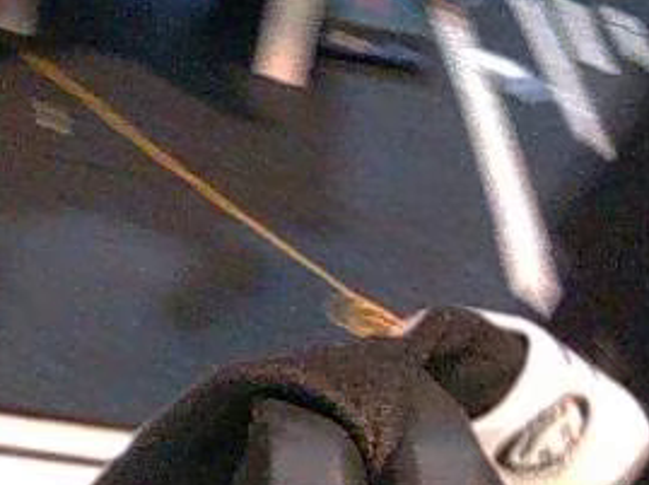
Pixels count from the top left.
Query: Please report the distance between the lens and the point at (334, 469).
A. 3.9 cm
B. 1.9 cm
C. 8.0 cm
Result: C
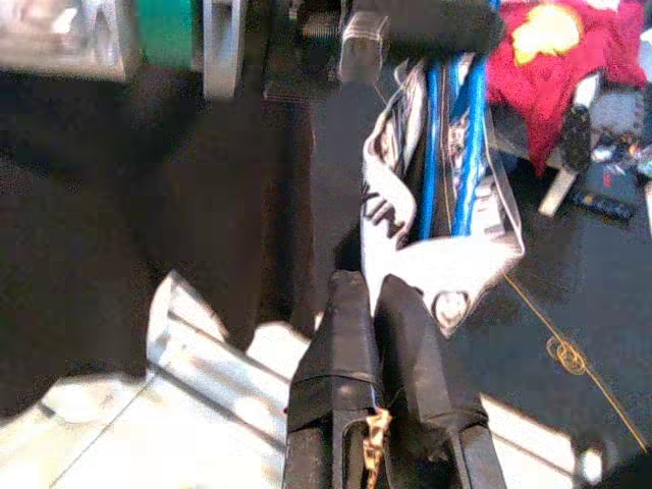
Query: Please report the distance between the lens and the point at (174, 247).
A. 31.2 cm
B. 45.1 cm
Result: B
